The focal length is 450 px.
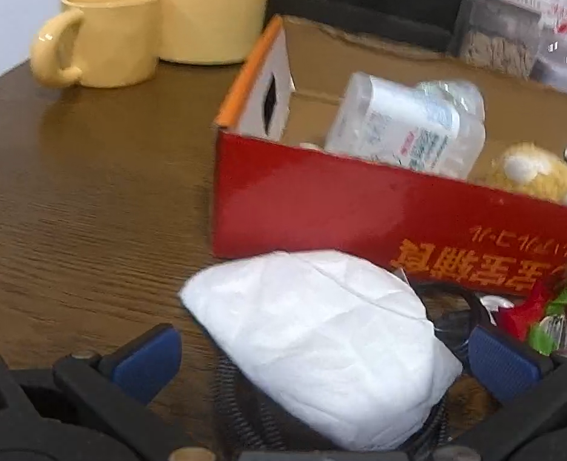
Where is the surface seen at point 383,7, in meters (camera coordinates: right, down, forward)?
(0.117, -0.271, 0.493)

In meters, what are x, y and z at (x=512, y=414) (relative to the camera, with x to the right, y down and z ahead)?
(0.040, 0.034, 0.069)

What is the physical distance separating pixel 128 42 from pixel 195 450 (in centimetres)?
36.1

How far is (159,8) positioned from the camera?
35.9 centimetres

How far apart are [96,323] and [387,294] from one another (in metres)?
0.124

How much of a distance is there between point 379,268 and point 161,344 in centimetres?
10.6

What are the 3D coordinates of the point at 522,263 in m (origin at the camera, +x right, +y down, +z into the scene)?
(0.118, 0.017, 0.202)

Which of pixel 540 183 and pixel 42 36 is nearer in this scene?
pixel 540 183

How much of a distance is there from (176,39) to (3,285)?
301mm

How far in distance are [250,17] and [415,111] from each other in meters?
0.261

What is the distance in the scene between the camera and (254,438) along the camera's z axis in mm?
141

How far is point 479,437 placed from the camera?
0.064 metres

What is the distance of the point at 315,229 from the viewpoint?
201mm

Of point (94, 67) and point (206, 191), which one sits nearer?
point (206, 191)

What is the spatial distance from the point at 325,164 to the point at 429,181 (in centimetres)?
4.3

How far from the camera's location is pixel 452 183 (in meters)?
0.177

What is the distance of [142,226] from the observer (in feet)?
0.766

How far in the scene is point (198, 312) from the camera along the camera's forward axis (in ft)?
0.589

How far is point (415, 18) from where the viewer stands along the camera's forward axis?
1.616 feet

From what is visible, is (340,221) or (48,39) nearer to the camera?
(340,221)

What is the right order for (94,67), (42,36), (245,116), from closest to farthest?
(245,116), (42,36), (94,67)

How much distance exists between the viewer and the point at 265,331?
0.549 ft

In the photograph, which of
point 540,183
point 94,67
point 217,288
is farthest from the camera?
point 94,67
